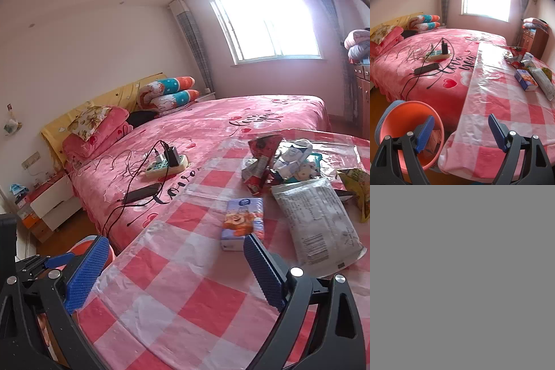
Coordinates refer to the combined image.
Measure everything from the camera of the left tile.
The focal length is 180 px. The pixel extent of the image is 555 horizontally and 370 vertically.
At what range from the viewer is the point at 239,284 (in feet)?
0.541

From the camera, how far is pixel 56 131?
150.9 centimetres

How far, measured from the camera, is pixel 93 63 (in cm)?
162.1

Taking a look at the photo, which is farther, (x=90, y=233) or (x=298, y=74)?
(x=298, y=74)

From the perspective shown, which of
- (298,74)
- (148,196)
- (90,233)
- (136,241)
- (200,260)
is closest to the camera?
(200,260)

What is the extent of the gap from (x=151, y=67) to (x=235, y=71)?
1317 mm

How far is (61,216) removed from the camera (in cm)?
145.2

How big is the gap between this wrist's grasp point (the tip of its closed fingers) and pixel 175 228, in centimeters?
15.0

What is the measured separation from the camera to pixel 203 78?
8.649ft

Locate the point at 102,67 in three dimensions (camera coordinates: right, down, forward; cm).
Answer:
(-105.2, -154.4, 173.0)

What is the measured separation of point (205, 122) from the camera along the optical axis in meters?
1.092

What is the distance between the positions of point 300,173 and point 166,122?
141.9 centimetres

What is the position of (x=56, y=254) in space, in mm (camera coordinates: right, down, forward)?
(-1153, 625, 1174)

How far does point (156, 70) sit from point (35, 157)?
2078 millimetres

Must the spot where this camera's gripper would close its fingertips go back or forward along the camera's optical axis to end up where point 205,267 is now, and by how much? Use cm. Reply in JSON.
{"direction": "forward", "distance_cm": 7.0}

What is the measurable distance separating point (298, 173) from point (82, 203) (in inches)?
56.21

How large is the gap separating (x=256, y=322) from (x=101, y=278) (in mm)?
223

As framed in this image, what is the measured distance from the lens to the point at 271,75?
77.14 inches

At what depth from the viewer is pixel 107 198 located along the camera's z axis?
2.198 feet

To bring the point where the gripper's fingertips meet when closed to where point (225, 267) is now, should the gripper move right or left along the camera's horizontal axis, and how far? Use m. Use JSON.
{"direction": "right", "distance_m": 0.053}

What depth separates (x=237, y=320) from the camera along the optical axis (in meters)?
0.130

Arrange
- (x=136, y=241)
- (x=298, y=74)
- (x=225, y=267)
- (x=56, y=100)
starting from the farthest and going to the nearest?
(x=298, y=74) > (x=56, y=100) > (x=136, y=241) > (x=225, y=267)

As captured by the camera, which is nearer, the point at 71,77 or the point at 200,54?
the point at 71,77

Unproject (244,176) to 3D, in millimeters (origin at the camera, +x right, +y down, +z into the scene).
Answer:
(109, -16, 308)

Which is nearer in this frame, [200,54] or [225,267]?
[225,267]

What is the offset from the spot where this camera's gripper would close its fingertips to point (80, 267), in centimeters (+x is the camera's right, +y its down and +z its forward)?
(-5.0, 0.3, -5.7)

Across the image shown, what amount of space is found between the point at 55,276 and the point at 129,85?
98.42 inches
